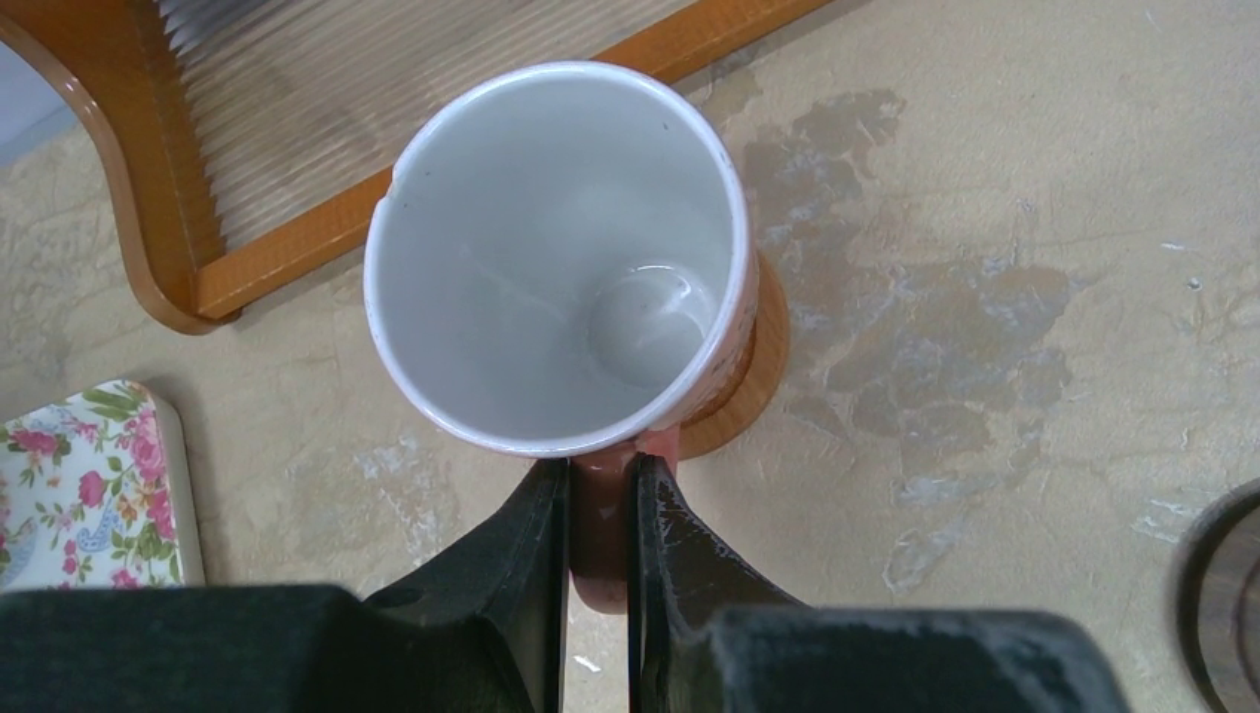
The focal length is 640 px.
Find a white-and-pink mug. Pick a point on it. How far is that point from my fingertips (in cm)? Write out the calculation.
Where the fingertips would meet: at (605, 470), depth ≈ 14.8 cm
White-and-pink mug: at (557, 260), depth ≈ 16.3 cm
Ahead = object depth - fingertip depth = 16.3 - 14.8 = 1.5 cm
Right of the fingertips ≈ -1.3 cm
Down from the fingertips ≈ -5.1 cm
Distance = √(ahead² + right² + down²) = √(1.5² + (-1.3)² + (-5.1)²) = 5.5 cm
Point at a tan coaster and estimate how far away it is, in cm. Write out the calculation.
Position in the image: (751, 379)
Edge pixels: (709, 452), (783, 290)
Span in the image = √((783 - 709)² + (452 - 290)²) = 178 px
Physical span ≈ 6.1 cm
Depth = focal length × physical span / span in the image = 640 × 6.1 / 178 = 21.9 cm
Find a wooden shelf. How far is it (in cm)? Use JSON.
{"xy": [119, 193], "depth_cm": 24.9}
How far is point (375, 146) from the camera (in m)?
0.27
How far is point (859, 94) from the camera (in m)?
0.23
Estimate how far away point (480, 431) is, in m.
0.11
